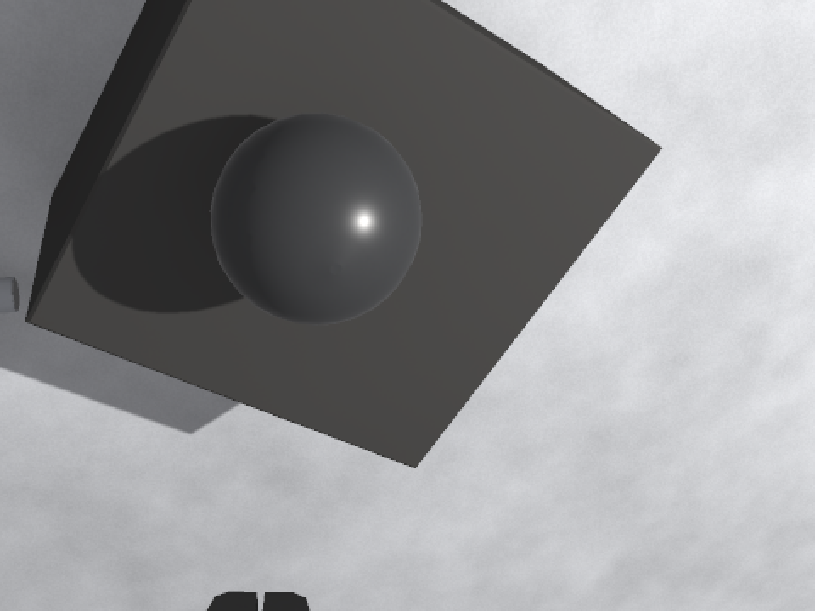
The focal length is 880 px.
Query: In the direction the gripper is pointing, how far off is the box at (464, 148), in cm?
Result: approx. 9.6 cm
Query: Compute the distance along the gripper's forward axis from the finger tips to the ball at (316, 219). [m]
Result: approx. 0.052 m
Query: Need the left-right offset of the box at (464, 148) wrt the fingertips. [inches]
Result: right: 1.4 in
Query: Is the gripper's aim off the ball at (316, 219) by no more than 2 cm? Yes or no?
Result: no
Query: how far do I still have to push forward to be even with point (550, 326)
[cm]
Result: approx. 17.7 cm
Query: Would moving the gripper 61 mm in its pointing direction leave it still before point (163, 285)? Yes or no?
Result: yes
